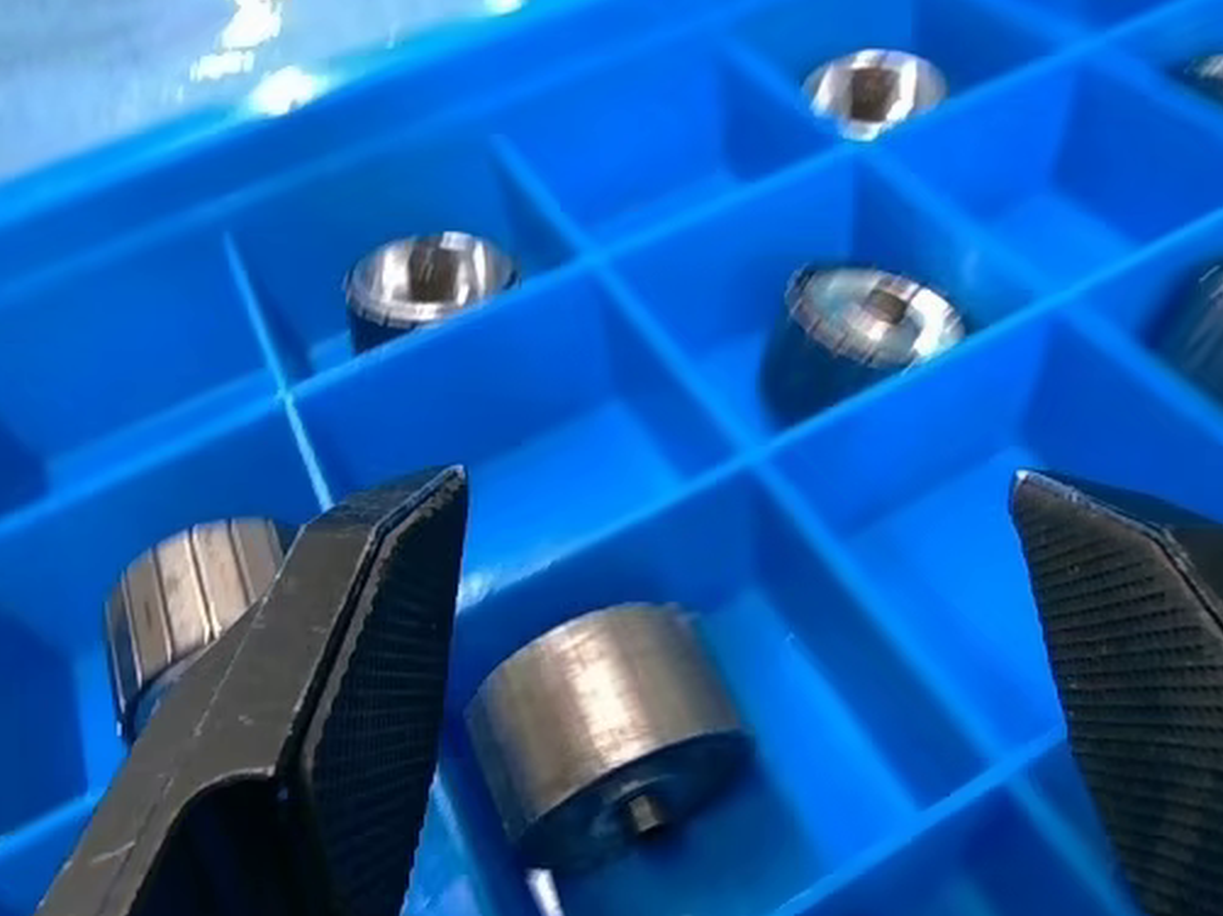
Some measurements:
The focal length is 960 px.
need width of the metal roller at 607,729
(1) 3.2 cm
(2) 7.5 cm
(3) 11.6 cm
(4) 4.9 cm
1
